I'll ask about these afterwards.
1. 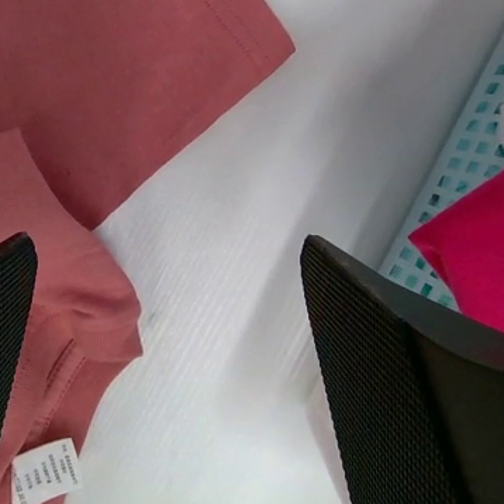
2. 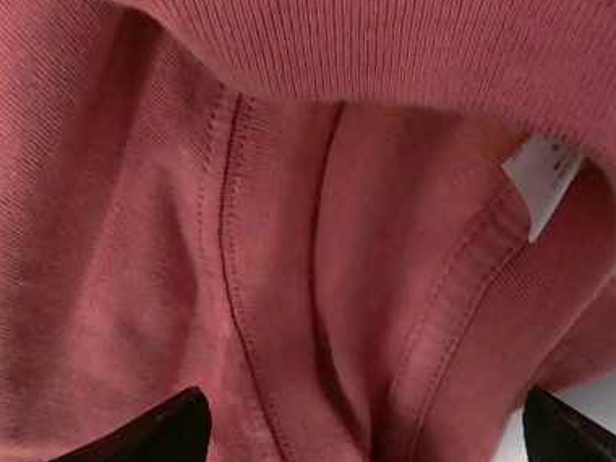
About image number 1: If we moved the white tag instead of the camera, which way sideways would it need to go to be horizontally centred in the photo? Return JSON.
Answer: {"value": "right"}
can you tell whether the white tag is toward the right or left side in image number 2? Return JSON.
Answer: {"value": "right"}
